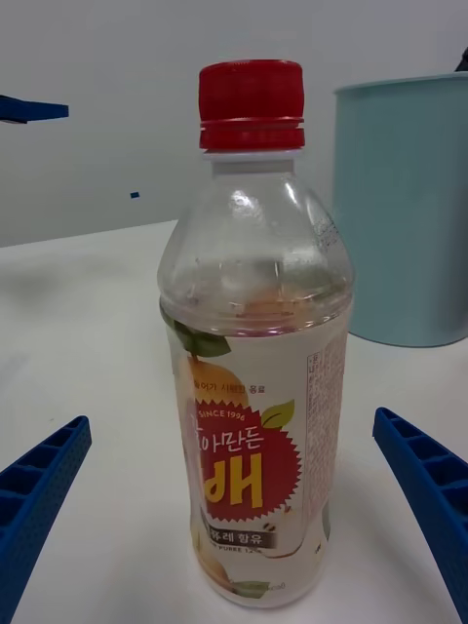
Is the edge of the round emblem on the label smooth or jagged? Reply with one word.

Jagged

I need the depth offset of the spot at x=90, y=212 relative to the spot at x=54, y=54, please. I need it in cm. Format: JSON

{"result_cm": 20.5}

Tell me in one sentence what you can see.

A clear drink bottle with a red cap and a Korean label stands on a white surface between my blue gripper fingers, with a pale teal cylindrical container behind it.

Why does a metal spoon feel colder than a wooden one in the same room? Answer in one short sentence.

Metal conducts heat away from your hand faster than wood does.

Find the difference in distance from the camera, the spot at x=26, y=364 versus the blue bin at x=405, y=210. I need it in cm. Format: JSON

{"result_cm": 5.6}

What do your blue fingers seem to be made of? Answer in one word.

Plastic

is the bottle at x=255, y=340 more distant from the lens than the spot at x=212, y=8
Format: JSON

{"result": false}

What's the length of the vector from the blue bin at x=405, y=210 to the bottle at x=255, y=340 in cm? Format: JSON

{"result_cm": 25.8}

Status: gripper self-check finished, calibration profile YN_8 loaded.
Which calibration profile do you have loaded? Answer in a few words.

Profile YN_8

